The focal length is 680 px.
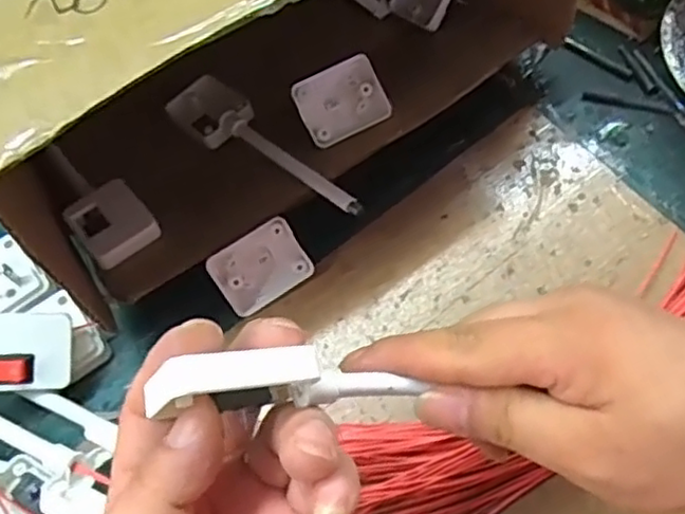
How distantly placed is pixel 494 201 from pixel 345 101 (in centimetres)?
10.3

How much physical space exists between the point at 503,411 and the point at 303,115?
0.21 m

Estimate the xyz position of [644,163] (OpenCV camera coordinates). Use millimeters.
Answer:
(177, -55, 391)

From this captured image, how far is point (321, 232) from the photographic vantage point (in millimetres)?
374

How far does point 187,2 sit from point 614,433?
211 millimetres

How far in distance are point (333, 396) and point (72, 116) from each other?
13.0 centimetres

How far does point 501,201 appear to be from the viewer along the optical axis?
1.268ft

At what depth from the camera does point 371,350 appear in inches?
9.59

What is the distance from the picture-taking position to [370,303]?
369mm

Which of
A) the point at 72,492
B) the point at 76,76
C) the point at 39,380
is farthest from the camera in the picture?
the point at 39,380

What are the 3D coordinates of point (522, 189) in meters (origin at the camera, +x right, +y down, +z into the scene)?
(0.104, -0.039, 0.389)

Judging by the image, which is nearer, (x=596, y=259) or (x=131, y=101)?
(x=596, y=259)

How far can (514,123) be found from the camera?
0.41 m

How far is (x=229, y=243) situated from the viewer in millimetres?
366

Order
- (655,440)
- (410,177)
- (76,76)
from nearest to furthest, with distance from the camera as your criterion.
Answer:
1. (655,440)
2. (76,76)
3. (410,177)

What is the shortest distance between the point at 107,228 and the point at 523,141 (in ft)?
0.80

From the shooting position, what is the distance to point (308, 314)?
0.37m

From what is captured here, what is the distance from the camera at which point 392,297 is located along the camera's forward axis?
36.8 cm

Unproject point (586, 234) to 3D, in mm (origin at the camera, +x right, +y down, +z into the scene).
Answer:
(136, -13, 374)

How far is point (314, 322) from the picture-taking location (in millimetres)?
366

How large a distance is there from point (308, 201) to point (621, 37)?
0.771 ft

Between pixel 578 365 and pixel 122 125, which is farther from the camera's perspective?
pixel 122 125

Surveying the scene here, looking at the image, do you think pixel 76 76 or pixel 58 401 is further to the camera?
pixel 58 401
